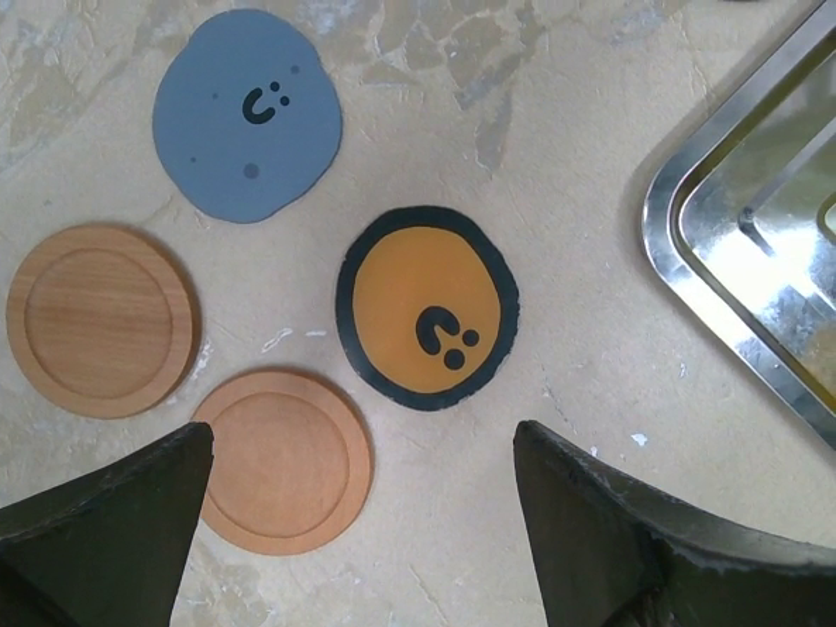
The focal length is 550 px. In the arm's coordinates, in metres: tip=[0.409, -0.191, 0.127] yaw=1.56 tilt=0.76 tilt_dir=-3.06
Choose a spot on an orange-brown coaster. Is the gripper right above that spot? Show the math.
Orange-brown coaster: pixel (292, 468)
Where the gripper would land: (390, 379)
Gap right in the picture ≈ -0.045 m
Gap up in the picture ≈ -0.042 m
Picture right, in the arm's axes = (cos(yaw), sin(yaw)) = (cos(1.56), sin(1.56)) = (0.011, 1.000)
Picture up, in the arm's axes = (-sin(yaw), cos(yaw)) = (-1.000, 0.011)
Move = gap right × picture right + gap up × picture up = -0.045 × (0.011, 1.000) + (-0.042) × (-1.000, 0.011) = (0.042, -0.045) m
New position = tip + move = (0.409, -0.191) + (0.042, -0.045) = (0.451, -0.236) m
Distance to move = √(0.042² + (-0.045)²) = 0.062 m
Lined up (within 0.02 m)? 0.062 ≥ 0.02, so no
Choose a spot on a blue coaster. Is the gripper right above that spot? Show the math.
Blue coaster: pixel (246, 109)
Where the gripper would land: (390, 379)
Gap right in the picture ≈ -0.064 m
Gap up in the picture ≈ 0.120 m
Picture right, in the arm's axes = (cos(yaw), sin(yaw)) = (cos(1.56), sin(1.56)) = (0.011, 1.000)
Picture up, in the arm's axes = (-sin(yaw), cos(yaw)) = (-1.000, 0.011)
Move = gap right × picture right + gap up × picture up = -0.064 × (0.011, 1.000) + 0.120 × (-1.000, 0.011) = (-0.121, -0.063) m
New position = tip + move = (0.409, -0.191) + (-0.121, -0.063) = (0.288, -0.254) m
Distance to move = √((-0.121)² + (-0.063)²) = 0.136 m
Lined up (within 0.02 m)? 0.136 ≥ 0.02, so no
